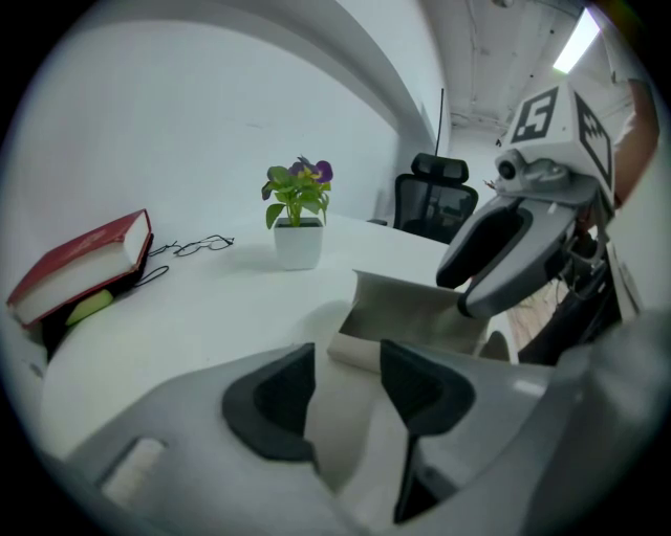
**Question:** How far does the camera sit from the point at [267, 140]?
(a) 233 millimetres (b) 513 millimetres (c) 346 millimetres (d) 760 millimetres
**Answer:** c

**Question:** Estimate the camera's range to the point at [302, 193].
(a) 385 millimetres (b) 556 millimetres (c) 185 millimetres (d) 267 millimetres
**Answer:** c

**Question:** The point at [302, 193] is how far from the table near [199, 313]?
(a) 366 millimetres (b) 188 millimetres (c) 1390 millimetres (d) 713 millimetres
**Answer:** b

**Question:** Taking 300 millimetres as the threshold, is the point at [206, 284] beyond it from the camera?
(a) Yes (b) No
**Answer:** b

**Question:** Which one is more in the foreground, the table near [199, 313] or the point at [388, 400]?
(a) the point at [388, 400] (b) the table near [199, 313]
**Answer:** a

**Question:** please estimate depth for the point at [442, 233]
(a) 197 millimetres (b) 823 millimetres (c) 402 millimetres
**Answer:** b

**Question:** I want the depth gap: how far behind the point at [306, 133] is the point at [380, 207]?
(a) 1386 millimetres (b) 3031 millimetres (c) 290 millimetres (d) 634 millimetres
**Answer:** d

